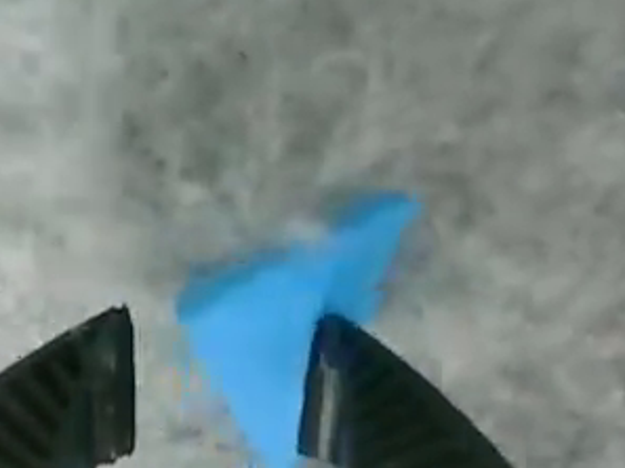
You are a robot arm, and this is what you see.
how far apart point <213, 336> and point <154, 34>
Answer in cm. 3.9
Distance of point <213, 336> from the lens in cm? 12.2
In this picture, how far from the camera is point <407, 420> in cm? 10.7
